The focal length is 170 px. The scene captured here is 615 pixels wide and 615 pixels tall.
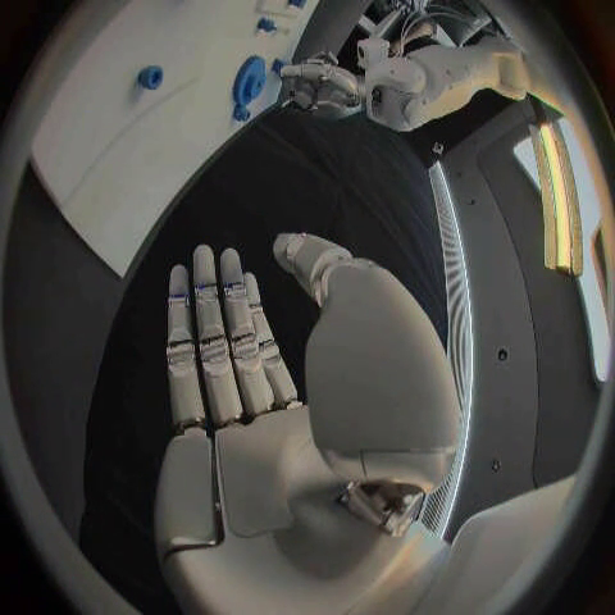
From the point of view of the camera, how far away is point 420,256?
109.5 cm

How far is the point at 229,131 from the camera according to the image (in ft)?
0.670
